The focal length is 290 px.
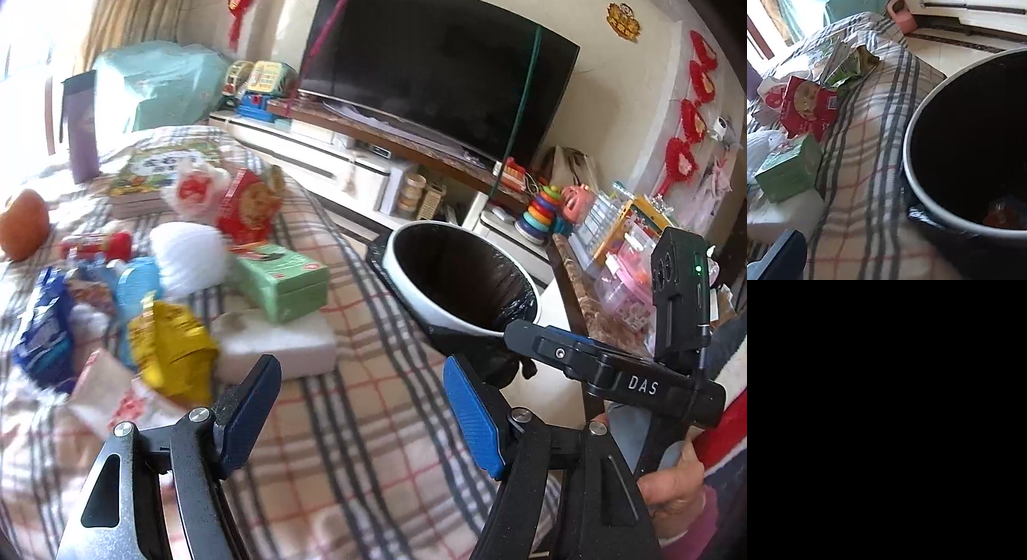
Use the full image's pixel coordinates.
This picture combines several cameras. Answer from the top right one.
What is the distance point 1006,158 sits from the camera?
294mm

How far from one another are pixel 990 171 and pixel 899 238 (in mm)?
148

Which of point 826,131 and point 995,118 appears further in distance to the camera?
point 826,131

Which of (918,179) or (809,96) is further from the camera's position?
(809,96)

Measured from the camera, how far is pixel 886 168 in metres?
0.239

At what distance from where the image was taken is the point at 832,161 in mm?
295

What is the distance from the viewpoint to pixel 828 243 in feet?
0.731

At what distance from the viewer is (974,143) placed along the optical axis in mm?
284

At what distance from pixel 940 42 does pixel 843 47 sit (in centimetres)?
110.3

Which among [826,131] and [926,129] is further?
[826,131]

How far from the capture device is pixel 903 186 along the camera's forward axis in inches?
8.65

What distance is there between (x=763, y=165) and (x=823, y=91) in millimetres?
118

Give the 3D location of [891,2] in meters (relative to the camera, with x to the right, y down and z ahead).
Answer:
(0.011, -0.883, 1.677)

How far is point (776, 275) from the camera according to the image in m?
0.081

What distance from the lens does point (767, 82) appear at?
0.369 meters

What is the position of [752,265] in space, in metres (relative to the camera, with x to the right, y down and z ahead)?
(-0.046, 0.041, 0.081)

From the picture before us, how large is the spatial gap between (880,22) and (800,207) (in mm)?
566
